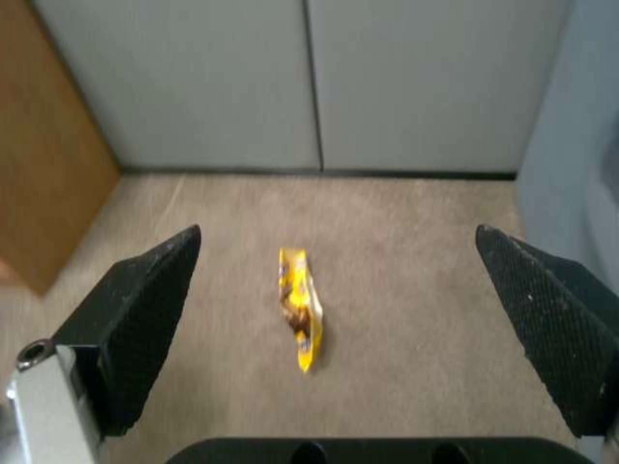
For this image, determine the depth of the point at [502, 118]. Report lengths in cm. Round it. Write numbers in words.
fifty-nine centimetres
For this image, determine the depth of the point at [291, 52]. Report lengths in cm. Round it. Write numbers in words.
fifty-nine centimetres
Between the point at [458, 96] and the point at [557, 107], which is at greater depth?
the point at [458, 96]
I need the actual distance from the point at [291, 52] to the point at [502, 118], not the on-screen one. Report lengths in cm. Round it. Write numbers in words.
forty-one centimetres
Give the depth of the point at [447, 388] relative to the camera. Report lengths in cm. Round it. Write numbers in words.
forty-six centimetres
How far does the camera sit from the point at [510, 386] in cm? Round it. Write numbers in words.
forty-five centimetres
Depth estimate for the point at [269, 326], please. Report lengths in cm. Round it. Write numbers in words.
fifty-five centimetres
